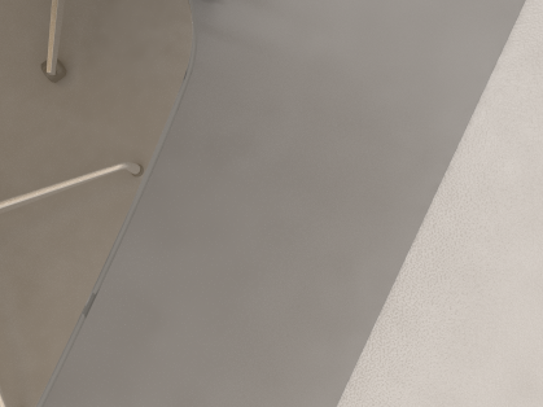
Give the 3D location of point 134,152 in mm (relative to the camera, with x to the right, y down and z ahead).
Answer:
(-239, -88, 2031)

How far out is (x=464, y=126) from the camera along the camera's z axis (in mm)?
2652

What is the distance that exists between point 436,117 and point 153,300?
0.79 meters

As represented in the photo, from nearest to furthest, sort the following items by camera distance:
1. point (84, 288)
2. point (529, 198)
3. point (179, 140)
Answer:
point (84, 288) → point (529, 198) → point (179, 140)

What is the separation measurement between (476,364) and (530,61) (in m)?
0.71

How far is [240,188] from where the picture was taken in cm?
273

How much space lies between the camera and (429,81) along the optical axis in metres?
2.69

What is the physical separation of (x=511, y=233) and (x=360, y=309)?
383 millimetres

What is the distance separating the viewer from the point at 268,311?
2668 mm

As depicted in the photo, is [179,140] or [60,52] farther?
[179,140]

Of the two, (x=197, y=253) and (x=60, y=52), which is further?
(x=197, y=253)

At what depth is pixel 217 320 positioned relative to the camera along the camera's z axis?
2.69 metres

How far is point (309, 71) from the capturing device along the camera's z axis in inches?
108

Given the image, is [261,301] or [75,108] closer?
[75,108]

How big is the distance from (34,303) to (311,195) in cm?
87

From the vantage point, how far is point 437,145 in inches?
105

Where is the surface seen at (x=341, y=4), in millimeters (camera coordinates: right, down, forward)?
(167, -471, 2762)

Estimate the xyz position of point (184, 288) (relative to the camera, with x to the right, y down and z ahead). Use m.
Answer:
(-0.20, 0.20, 2.72)

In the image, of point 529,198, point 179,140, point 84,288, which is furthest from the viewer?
point 179,140

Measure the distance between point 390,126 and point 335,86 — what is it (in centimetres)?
17

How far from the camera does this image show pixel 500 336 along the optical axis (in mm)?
2558

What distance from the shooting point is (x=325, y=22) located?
2761 millimetres

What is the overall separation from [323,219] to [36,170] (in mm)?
823
